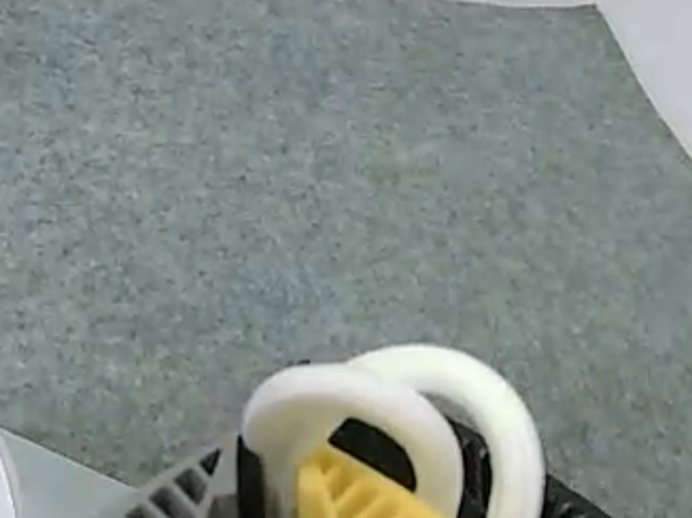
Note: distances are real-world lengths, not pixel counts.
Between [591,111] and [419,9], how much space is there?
0.159 metres

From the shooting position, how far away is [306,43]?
0.659 metres

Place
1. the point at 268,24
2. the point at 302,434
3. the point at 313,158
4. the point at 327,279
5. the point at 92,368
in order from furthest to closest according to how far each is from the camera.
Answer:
the point at 268,24 > the point at 313,158 > the point at 327,279 > the point at 92,368 > the point at 302,434

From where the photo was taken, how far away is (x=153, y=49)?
0.584 metres

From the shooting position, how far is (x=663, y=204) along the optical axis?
74.1cm

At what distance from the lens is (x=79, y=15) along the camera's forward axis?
573 mm

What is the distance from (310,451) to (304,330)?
0.380 meters

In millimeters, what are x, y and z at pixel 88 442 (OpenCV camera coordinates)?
(-112, 79, 412)

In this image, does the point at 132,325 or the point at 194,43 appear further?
the point at 194,43

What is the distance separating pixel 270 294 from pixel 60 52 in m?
0.185

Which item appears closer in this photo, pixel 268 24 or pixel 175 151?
pixel 175 151

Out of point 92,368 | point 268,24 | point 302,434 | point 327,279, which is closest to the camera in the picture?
point 302,434

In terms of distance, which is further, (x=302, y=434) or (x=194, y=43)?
(x=194, y=43)

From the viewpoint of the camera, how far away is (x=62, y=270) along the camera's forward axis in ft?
1.504

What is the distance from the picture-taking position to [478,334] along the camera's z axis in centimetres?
56.5

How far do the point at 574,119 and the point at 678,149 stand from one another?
0.347ft

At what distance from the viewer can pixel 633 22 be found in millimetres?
845

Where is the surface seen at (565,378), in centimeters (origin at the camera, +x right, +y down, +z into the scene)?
(13.1, 7.2, 57.7)

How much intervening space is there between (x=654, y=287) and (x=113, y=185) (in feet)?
1.240

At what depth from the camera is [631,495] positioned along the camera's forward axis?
1.782 ft

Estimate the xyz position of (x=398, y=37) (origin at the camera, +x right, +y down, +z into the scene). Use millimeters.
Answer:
(38, -161, 714)

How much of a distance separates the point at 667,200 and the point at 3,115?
1.610 feet

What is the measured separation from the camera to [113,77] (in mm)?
554
